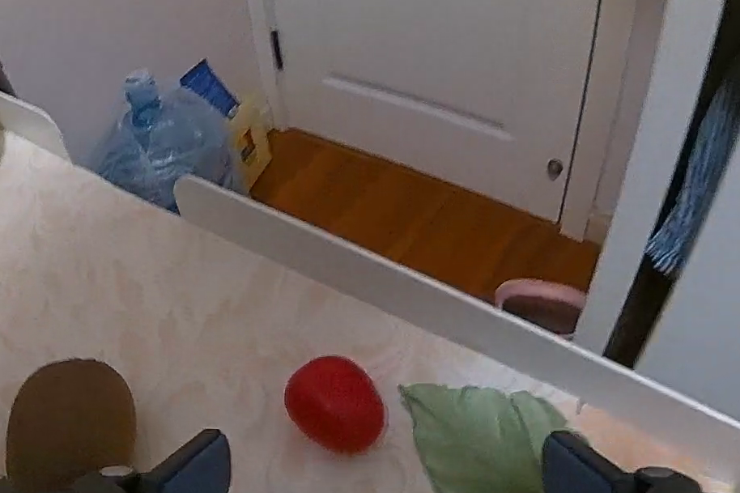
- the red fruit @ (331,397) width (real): 3.6 cm.
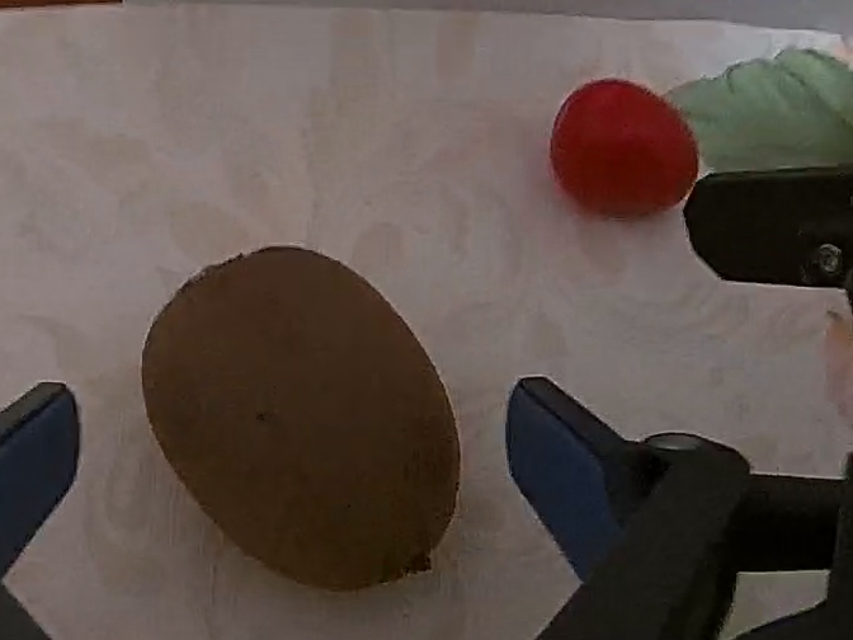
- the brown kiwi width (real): 4.7 cm.
